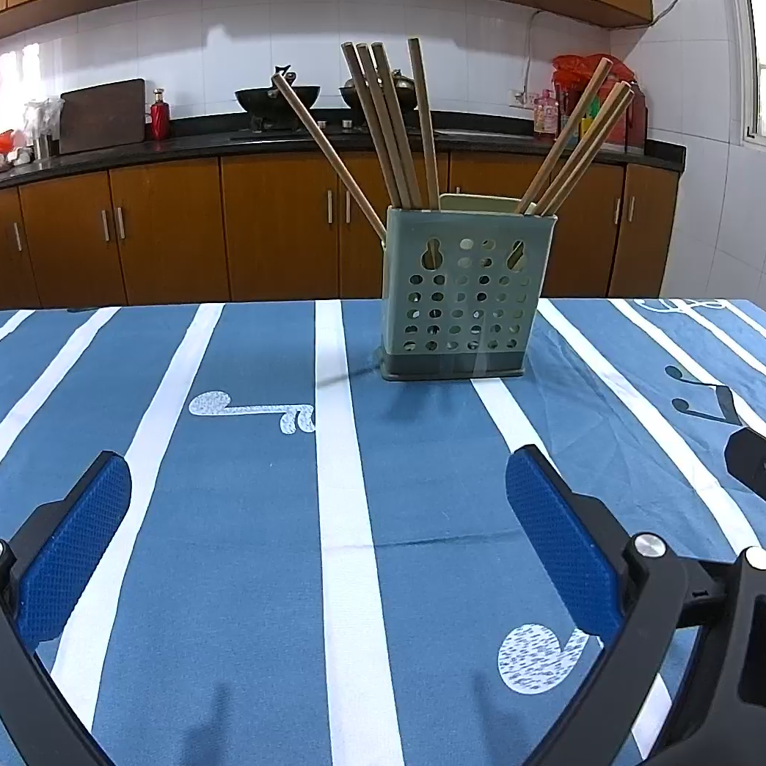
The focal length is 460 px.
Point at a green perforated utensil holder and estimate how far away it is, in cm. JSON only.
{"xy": [465, 271], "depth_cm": 32.8}
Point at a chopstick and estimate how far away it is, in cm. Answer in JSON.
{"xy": [351, 53], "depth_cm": 22.7}
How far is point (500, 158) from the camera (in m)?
1.41
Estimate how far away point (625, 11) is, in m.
1.32
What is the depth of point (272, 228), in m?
1.46
